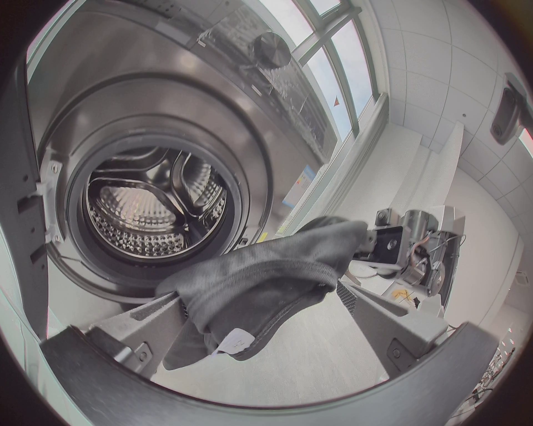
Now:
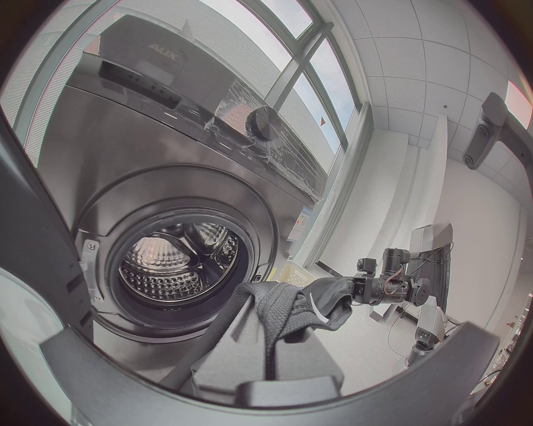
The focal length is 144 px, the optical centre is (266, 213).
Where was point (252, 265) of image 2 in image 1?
[238, 224]
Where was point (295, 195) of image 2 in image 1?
[298, 147]
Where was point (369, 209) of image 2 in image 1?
[370, 201]
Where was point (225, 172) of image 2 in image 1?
[217, 93]
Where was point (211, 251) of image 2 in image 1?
[200, 213]
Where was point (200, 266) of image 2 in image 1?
[186, 228]
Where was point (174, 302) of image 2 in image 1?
[148, 259]
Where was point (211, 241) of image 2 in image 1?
[201, 202]
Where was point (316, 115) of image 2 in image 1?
[330, 96]
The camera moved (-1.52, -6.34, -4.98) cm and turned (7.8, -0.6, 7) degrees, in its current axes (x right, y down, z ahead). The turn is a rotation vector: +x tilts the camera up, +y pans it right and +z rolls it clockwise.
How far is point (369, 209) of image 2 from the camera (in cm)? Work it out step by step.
In image 1: (370, 201)
Lens distortion: too large to triangulate
Estimated depth ≈ 200.6 cm
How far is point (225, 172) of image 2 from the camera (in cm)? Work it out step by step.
In image 1: (217, 93)
Lens distortion: too large to triangulate
Estimated depth ≈ 22.0 cm
